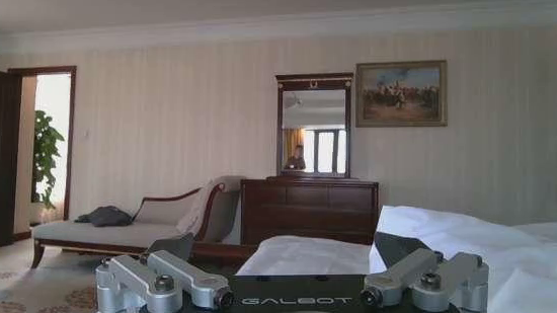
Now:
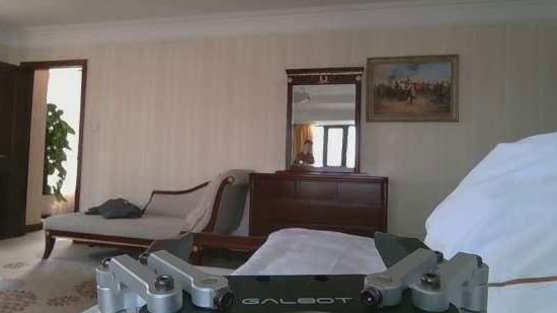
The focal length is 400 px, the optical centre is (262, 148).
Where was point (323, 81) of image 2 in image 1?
[313, 87]
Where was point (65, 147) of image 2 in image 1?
[54, 154]
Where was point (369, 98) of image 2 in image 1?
[358, 104]
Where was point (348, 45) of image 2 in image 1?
[338, 51]
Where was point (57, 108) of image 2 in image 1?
[45, 115]
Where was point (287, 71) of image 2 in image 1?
[277, 77]
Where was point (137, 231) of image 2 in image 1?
[127, 239]
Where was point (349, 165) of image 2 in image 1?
[340, 170]
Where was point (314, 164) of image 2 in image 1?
[305, 169]
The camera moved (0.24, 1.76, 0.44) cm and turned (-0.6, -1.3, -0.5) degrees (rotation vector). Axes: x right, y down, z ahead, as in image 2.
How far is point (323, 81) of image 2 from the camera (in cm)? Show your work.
Match in image 1: (313, 87)
Lens distortion: small
With the camera's turn undone = (313, 87) rotated by (0.6, 1.3, 0.5) degrees = (323, 83)
Shift in y = 83 - 81 = 2 px, too small to triangulate
Depth ~ 374.0 cm
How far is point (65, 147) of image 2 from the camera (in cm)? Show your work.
Match in image 1: (54, 154)
Lens distortion: small
With the camera's turn undone = (54, 154) rotated by (0.6, 1.3, 0.5) degrees = (65, 148)
Shift in y = 148 - 147 = 1 px, too small to triangulate
Depth ~ 479.6 cm
